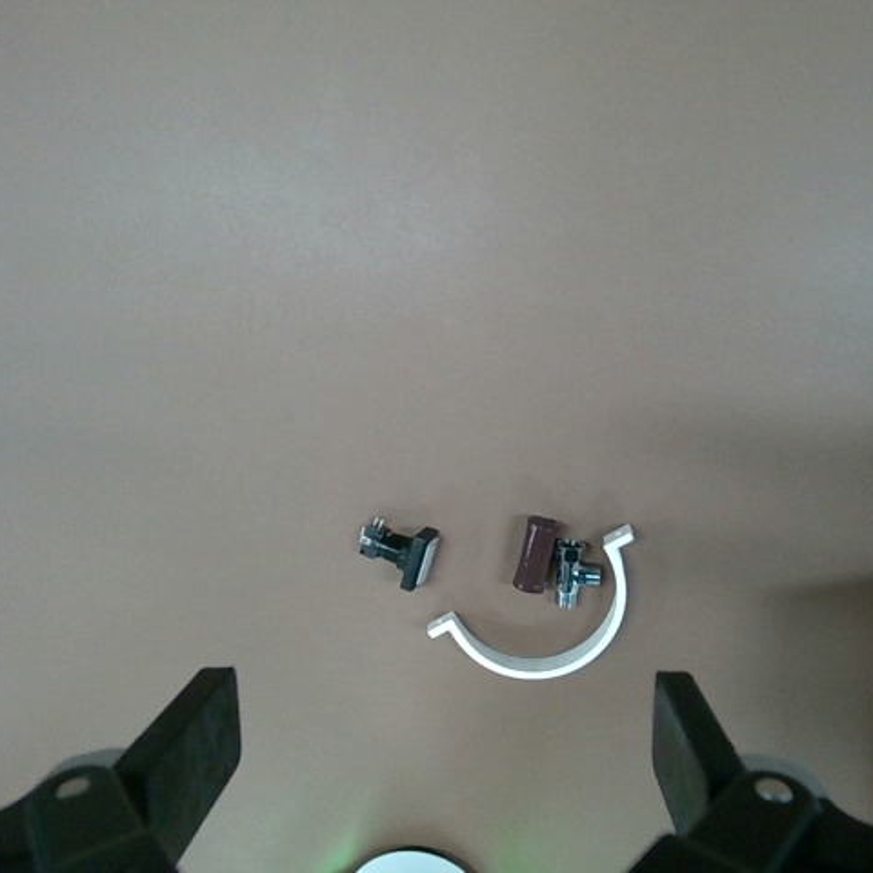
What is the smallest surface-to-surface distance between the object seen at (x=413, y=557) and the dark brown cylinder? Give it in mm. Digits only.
70
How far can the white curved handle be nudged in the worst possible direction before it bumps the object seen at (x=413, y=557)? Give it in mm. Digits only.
39
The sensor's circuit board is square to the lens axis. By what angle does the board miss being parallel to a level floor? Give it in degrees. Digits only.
13
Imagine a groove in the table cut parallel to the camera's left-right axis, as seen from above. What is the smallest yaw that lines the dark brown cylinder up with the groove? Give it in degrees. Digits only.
76
